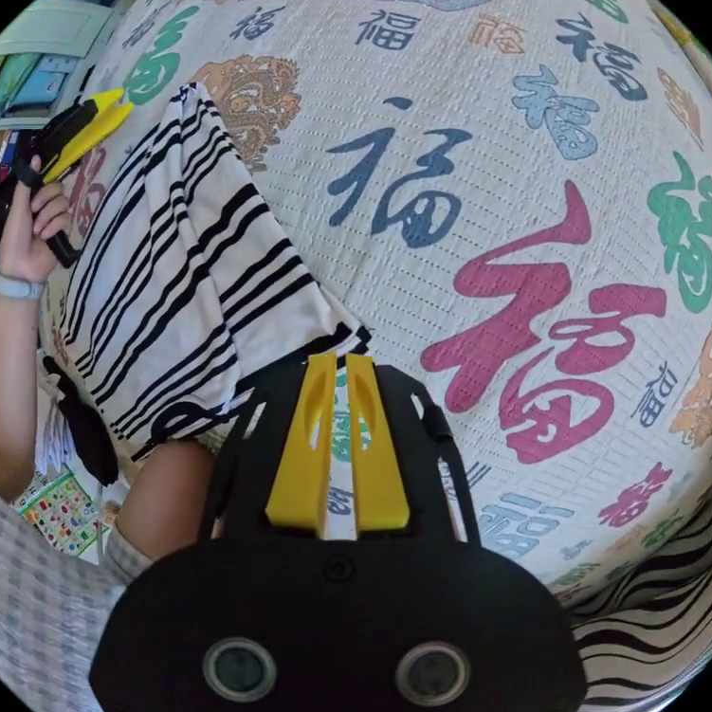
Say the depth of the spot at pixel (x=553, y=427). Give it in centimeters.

18.4

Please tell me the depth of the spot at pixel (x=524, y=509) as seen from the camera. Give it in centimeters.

21.8

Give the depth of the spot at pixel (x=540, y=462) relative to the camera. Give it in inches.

7.7

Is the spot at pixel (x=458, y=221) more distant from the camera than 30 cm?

No.

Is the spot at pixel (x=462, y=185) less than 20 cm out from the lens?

Yes.

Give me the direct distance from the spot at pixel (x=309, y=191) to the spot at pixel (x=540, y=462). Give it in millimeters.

295

